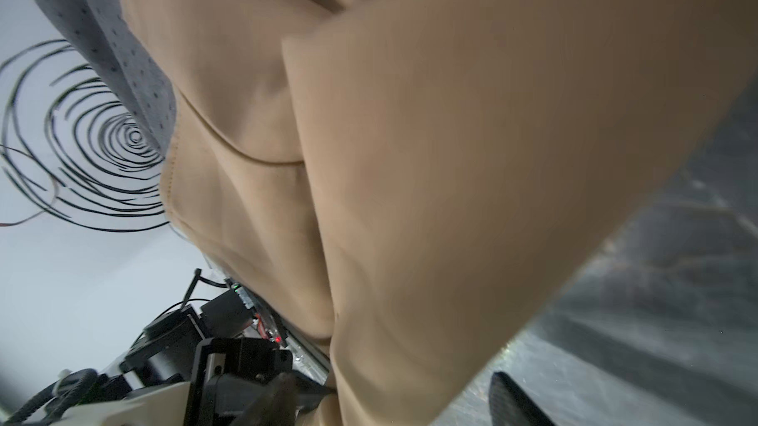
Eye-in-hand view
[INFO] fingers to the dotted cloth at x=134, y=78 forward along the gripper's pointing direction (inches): 8.2
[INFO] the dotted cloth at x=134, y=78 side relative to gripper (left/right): left
